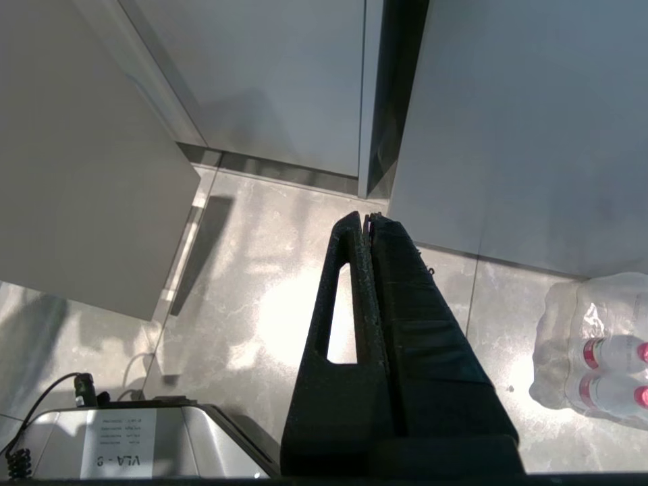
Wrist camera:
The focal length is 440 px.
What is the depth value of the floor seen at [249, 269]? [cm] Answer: 80.6 centimetres
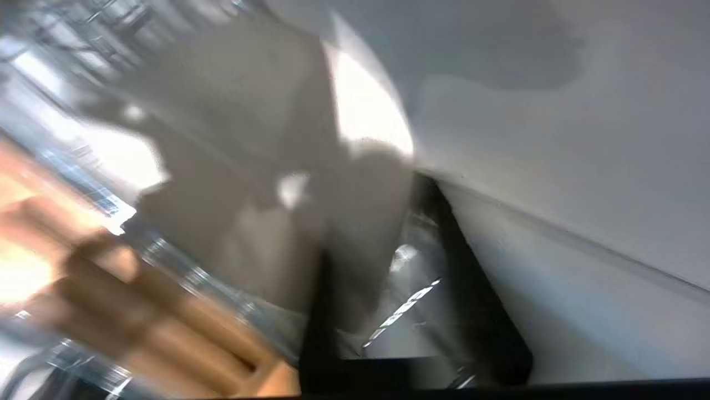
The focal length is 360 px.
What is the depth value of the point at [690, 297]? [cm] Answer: 21.0 centimetres
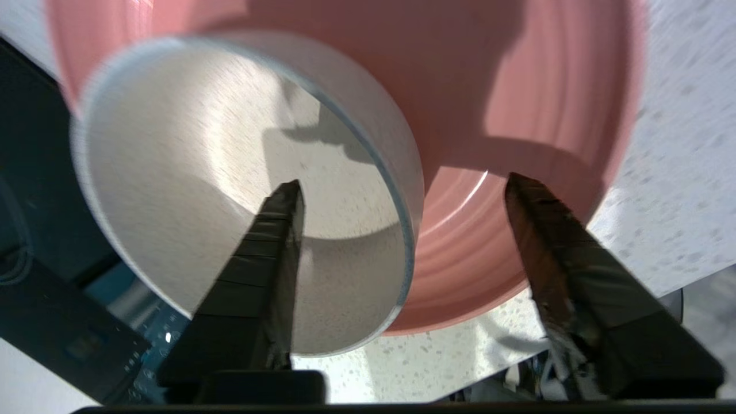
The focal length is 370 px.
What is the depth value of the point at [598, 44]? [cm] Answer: 11.0 centimetres
